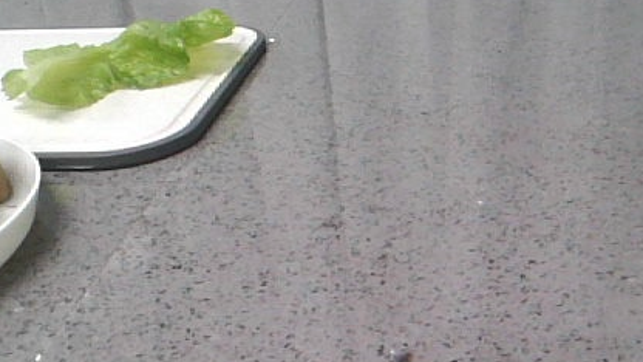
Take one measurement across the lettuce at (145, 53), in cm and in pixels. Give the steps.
True size ≈ 14.1 cm
Opposite edges: (5, 91), (232, 31)
Size in the image = sqrt((232 - 5)^2 + (91 - 31)^2) = 235 px
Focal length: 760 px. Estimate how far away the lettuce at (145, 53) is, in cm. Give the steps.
Depth = focal length * true size / size in the image = 760 * 14.1 / 235 = 45.6 cm
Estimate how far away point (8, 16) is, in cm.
66.8
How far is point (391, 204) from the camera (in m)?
0.33
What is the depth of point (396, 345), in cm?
24.5
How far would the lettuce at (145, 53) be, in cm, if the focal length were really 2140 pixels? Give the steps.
Depth = focal length * true size / size in the image = 2140 * 14.1 / 235 = 128.4 cm
